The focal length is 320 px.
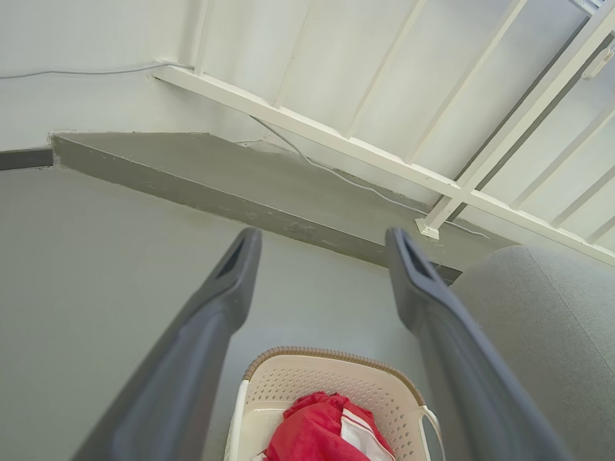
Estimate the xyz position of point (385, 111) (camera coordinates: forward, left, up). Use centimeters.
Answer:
(94.3, -24.0, 36.7)

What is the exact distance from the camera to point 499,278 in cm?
62.2

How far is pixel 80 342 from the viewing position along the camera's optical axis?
0.472 metres

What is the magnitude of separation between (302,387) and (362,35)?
2.810ft

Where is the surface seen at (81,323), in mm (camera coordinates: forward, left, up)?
(490, 356, -146)

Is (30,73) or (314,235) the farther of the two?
(314,235)

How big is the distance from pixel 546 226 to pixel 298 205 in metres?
0.809

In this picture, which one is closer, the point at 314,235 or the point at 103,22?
the point at 103,22

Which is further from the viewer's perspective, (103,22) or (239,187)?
(239,187)

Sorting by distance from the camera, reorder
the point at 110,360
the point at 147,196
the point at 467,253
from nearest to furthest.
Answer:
the point at 110,360, the point at 147,196, the point at 467,253

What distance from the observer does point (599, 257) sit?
3.418 feet

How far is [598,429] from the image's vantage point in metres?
0.399

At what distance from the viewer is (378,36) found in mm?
822

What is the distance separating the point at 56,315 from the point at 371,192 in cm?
87.2

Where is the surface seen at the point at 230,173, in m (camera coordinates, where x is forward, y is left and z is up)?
(0.803, 0.197, 0.147)

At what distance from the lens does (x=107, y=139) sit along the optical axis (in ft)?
2.289

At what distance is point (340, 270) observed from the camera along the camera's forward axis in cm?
81.9

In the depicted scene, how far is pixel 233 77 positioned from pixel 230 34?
0.105 m

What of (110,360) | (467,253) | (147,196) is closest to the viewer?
(110,360)

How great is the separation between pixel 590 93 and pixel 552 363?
797 mm

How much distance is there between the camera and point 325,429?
44.3cm

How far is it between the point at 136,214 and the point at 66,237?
136 millimetres

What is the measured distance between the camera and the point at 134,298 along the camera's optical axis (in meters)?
0.552
